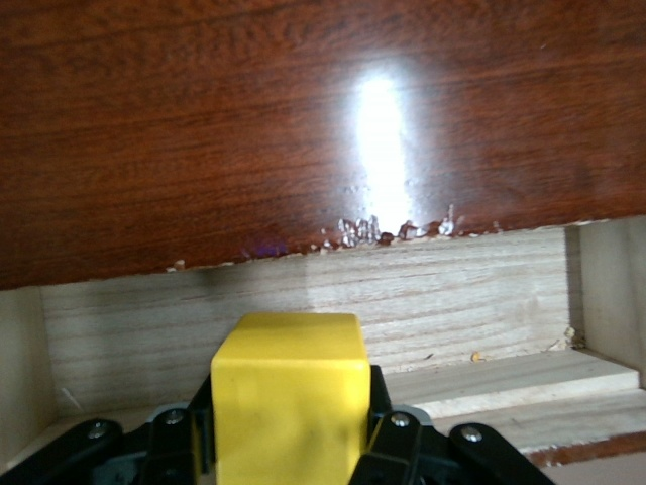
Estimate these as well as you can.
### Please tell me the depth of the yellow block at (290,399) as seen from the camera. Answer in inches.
4.8 in

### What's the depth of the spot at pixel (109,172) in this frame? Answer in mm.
121 mm

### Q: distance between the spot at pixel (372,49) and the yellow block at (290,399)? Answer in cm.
11.7 cm

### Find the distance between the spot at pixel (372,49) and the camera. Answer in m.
0.129 m

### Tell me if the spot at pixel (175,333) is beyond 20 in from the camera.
no

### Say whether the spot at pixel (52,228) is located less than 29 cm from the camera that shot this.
yes

